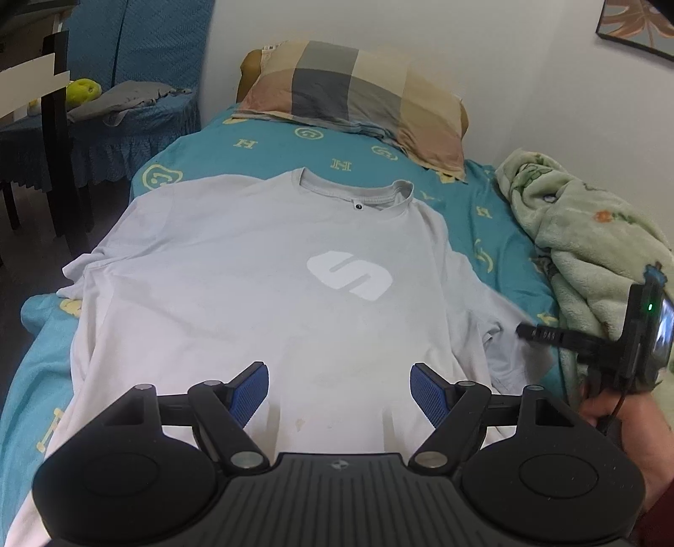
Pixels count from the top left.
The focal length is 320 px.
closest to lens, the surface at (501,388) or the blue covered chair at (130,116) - The surface at (501,388).
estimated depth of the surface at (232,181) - 42.9cm.
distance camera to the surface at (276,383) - 24.0cm.
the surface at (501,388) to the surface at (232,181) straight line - 44.3cm.
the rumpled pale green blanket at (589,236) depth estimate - 41.6cm.
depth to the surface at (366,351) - 29.0cm.
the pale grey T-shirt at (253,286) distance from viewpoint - 30.9cm.
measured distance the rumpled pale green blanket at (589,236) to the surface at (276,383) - 54.4cm.
